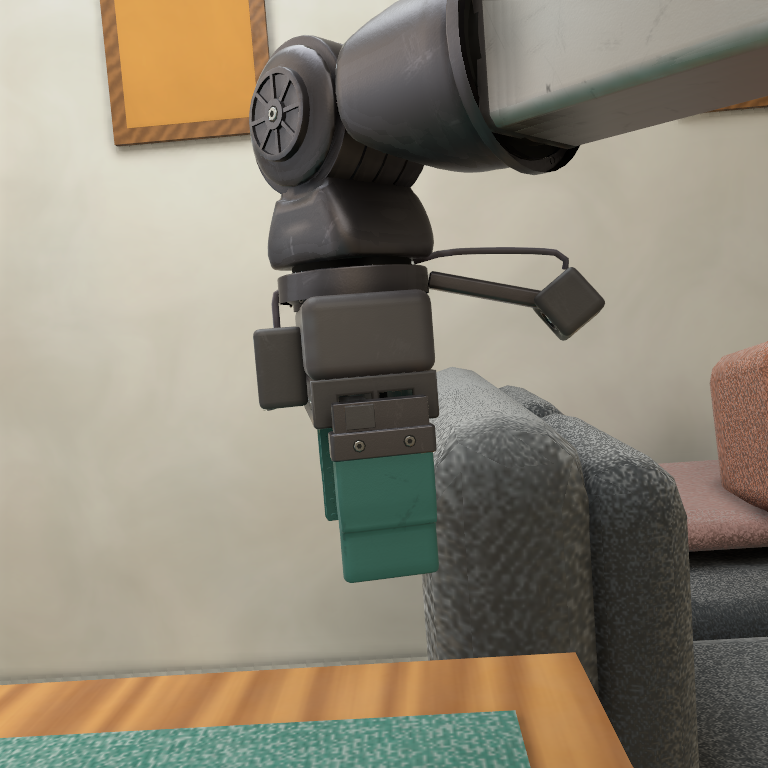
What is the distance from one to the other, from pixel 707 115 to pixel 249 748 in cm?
198.5

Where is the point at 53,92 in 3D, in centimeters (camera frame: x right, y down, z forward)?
(-90.5, -79.8, 200.3)

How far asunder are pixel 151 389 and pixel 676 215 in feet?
4.968

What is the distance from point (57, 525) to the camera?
2.096 m

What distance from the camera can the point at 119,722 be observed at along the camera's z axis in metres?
0.529

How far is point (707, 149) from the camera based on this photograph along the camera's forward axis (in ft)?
6.389

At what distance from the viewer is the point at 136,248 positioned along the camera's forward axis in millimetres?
2027

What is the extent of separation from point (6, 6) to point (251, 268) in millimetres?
969

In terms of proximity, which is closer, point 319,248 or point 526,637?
point 319,248

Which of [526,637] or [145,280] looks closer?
[526,637]

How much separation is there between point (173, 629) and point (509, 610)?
1.672 metres

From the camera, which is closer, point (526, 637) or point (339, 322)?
point (339, 322)

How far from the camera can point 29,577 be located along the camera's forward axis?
2.111m

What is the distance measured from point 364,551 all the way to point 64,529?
2.051m

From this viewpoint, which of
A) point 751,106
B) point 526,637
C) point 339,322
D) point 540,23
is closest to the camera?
point 540,23

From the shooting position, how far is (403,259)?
0.327 metres

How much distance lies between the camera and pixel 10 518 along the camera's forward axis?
2100mm

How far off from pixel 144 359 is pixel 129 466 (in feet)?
1.009

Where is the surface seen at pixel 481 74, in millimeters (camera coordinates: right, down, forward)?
(32, -103, 244)

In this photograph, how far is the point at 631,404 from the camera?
200.6 cm

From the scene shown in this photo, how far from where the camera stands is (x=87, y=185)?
79.49 inches

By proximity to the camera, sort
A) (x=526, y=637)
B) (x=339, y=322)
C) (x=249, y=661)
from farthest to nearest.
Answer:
(x=249, y=661), (x=526, y=637), (x=339, y=322)

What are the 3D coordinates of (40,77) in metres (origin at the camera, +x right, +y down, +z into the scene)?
(-0.939, -0.838, 2.002)
